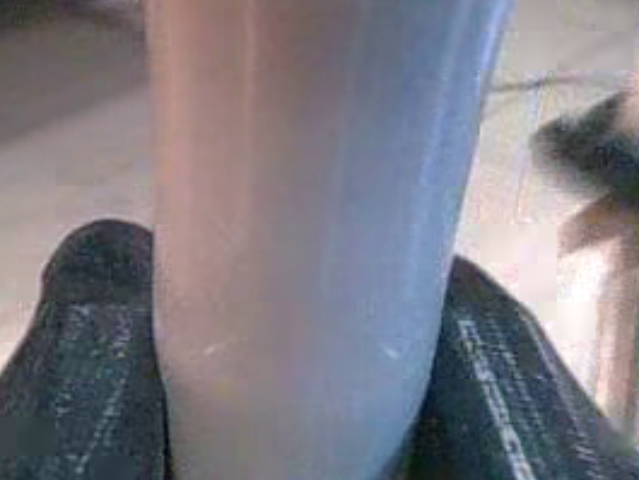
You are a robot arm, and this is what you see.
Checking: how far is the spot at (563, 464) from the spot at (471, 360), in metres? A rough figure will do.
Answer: 0.01 metres
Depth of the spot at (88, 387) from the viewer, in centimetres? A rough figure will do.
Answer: 6 centimetres
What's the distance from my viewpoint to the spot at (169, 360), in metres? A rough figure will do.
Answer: 0.07 metres
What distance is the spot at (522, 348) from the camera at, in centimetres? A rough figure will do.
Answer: 7 centimetres
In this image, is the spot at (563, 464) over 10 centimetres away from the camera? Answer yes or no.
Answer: No
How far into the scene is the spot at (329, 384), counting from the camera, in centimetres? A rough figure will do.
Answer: 6 centimetres
